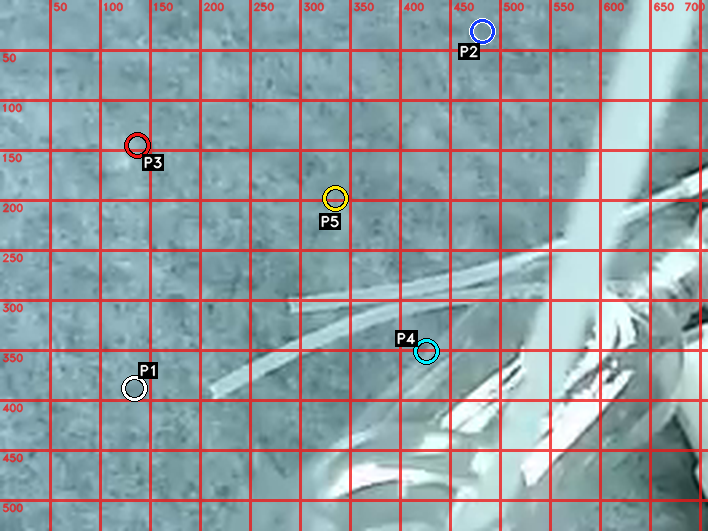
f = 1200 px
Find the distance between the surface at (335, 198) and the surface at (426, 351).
4.0 cm.
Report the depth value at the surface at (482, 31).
28.7 cm.
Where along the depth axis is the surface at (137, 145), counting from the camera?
26.9 cm.
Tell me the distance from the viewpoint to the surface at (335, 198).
26.4 cm.
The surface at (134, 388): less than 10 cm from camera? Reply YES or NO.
NO.
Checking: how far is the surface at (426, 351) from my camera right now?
24.7 cm.
